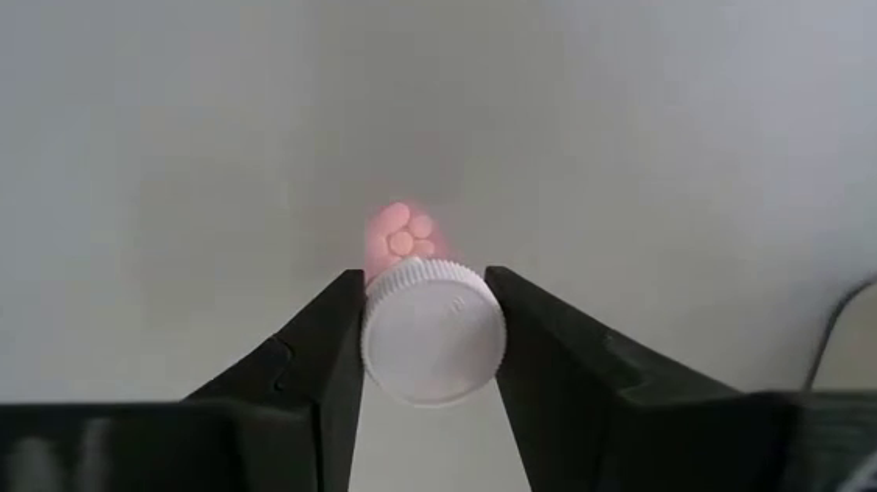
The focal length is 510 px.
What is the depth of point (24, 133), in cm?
14.5
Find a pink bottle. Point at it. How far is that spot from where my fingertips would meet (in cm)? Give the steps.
Where the fingertips would meet: at (435, 293), depth: about 10.9 cm
Pink bottle: at (433, 327), depth: about 9.1 cm
Forward = object depth - fingertip depth = 9.1 - 10.9 = -1.8 cm
Right of the fingertips: about -0.2 cm
Down from the fingertips: about 0.3 cm
Straight-line distance = sqrt(forward^2 + right^2 + down^2) = sqrt((-1.8)^2 + (-0.2)^2 + 0.3^2) = 1.8 cm
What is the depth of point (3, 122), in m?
0.144
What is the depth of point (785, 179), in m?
0.171
